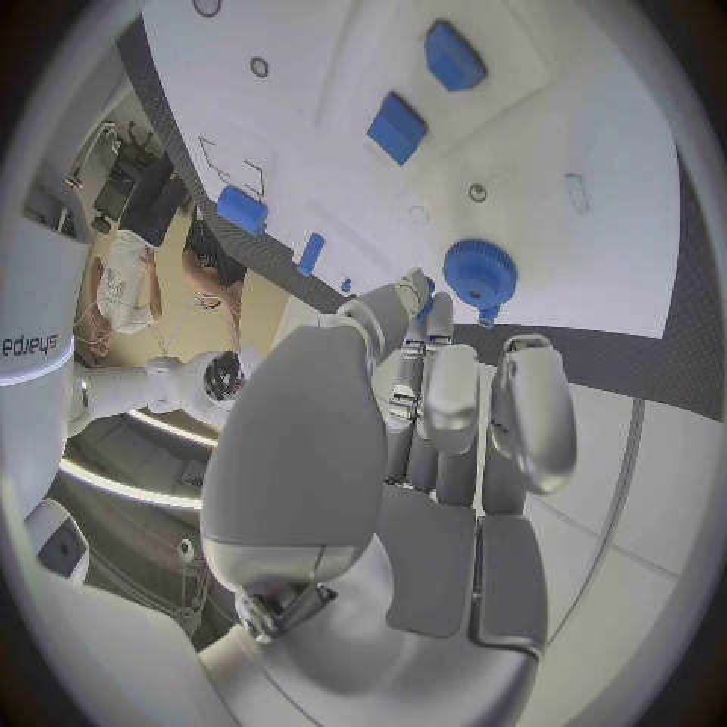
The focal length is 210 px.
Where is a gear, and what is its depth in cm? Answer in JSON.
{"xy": [480, 276], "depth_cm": 12.8}
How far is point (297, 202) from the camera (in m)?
0.183
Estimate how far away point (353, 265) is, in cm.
23.9
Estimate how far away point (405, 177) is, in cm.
10.6
